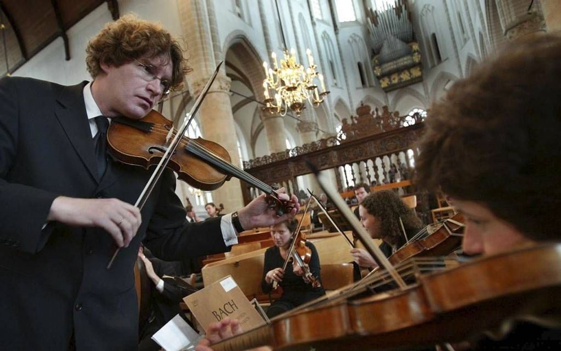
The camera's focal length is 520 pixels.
Prompt: the depth at the foreground violin located at (170, 153)?
(1) 22 ft (2) 48 ft (3) 5 ft (4) 10 ft
Response: (3) 5 ft

Prompt: In this picture, how far from the camera is the eyeglasses?
(1) 3 ft (2) 1 ft (3) 5 ft
Response: (3) 5 ft

Prompt: How much distance separates the camera from point (143, 57)?
(1) 5 ft (2) 9 ft
Response: (1) 5 ft

Prompt: What's the depth to the violin bow located at (170, 152)?
(1) 8 ft (2) 5 ft
Response: (2) 5 ft

Prompt: the depth at point (503, 135) in feet?
Response: 3 ft

Prompt: Point (547, 126): more than 2 ft from the lens or not?
(1) Yes (2) No
Response: (1) Yes

Prompt: Tell me the distance between the camera and point (154, 82).
(1) 5 ft (2) 3 ft
Response: (1) 5 ft

